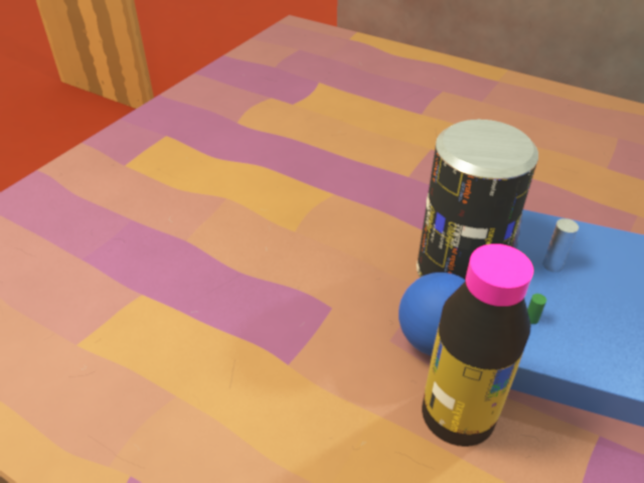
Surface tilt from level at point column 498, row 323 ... 68 deg
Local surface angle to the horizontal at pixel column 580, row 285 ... 0 deg
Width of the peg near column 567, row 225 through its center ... 15 mm
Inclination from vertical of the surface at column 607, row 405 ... 0 deg
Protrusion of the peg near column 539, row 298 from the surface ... 21 mm
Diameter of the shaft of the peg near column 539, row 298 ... 10 mm
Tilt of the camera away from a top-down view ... 47 deg
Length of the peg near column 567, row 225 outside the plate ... 39 mm
